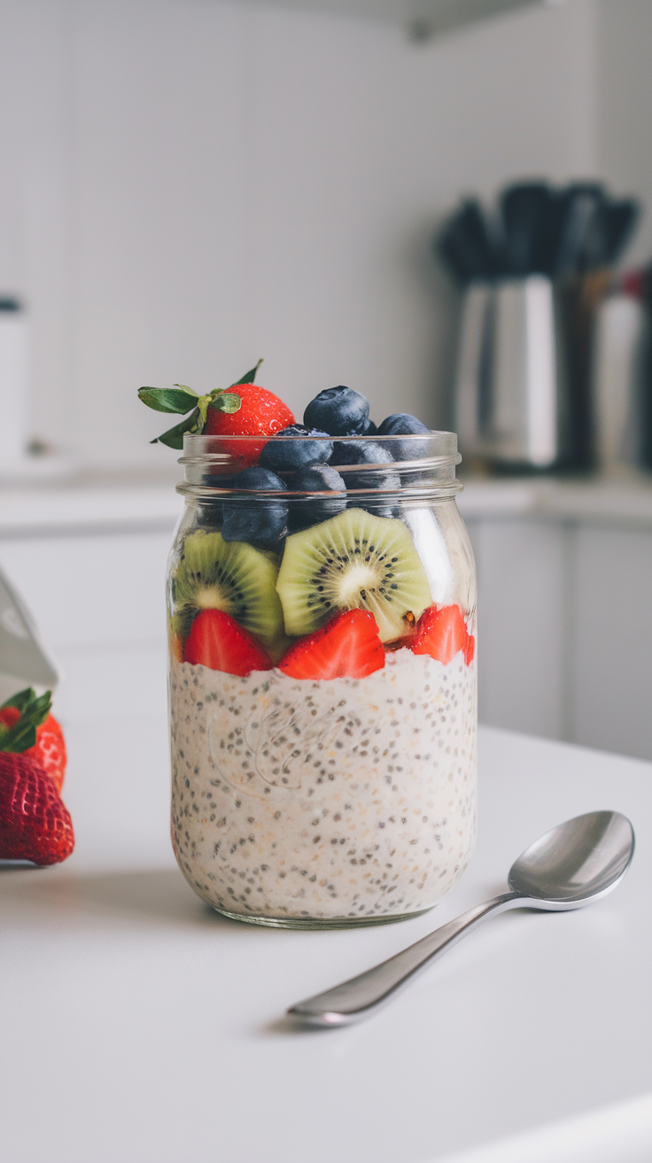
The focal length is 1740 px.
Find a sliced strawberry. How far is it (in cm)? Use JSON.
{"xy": [337, 649], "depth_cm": 44.4}
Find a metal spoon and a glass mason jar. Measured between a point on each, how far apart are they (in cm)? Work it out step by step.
Metal spoon: at (530, 884), depth: about 48.0 cm
Glass mason jar: at (324, 684), depth: about 44.7 cm
Gap in the image plane: about 8.0 cm
Depth gap = 48.0 - 44.7 = 3.3 cm
Straight-line distance = sqrt(gap in the image plane^2 + depth gap^2) = sqrt(8.0^2 + 3.3^2) = 8.7 cm
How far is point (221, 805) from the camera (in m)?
0.461
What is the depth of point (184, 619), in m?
0.466
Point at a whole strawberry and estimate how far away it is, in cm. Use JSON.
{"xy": [222, 414], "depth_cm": 47.5}
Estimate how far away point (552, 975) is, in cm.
43.3
